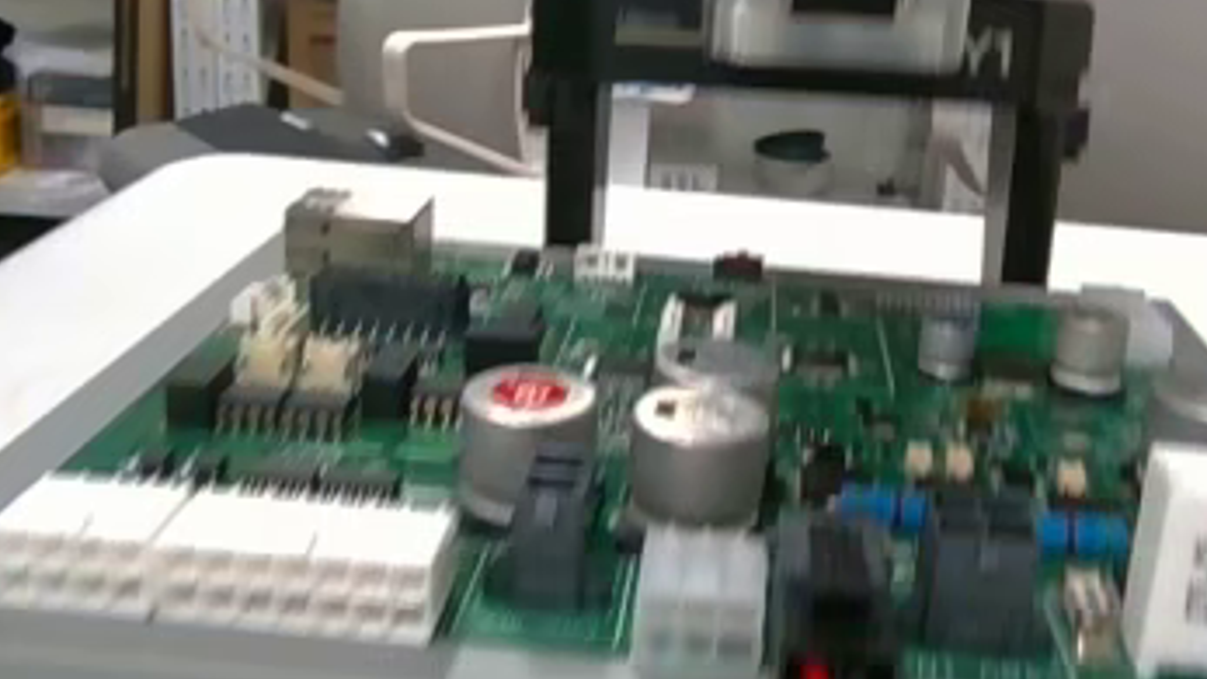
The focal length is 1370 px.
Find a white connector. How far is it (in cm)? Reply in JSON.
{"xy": [690, 604], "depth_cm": 15.1}
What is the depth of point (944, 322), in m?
0.249
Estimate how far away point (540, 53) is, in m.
0.284
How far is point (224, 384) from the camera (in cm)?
21.2
